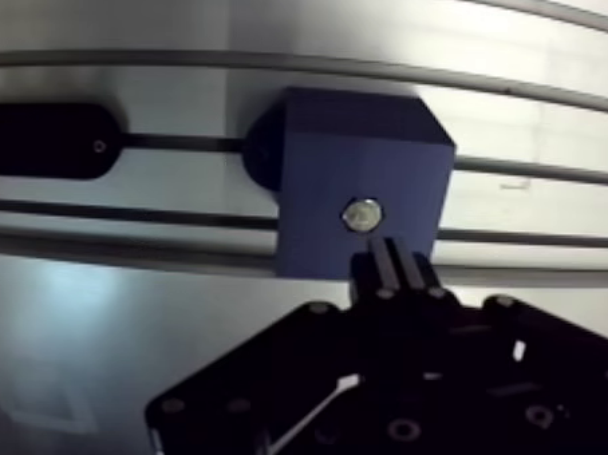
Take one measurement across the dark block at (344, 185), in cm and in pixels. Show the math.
Actual span ≈ 7.3 cm
Endpoints: (281, 181), (445, 192)
Span in pixels = √((445 - 281)² + (192 - 181)²) = 164 px
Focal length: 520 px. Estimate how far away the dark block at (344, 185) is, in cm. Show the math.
Depth = focal length · actual span / span in pixels = 520 · 7.3 / 164 = 23.1 cm
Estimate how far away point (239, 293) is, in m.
0.326
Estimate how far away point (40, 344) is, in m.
0.352
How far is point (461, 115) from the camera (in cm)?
27.9
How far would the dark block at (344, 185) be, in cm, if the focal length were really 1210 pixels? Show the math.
Depth = focal length · actual span / span in pixels = 1210 · 7.3 / 164 = 53.9 cm
